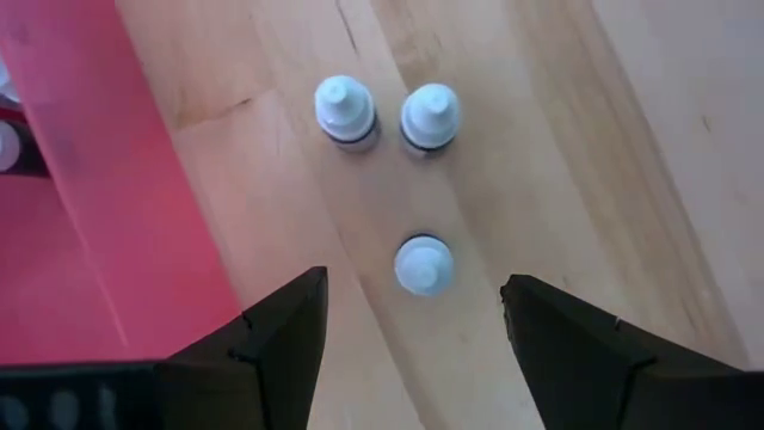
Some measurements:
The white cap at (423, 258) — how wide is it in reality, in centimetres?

1.7 centimetres

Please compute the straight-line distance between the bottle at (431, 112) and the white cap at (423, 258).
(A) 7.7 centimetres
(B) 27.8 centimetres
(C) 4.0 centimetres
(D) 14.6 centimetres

C

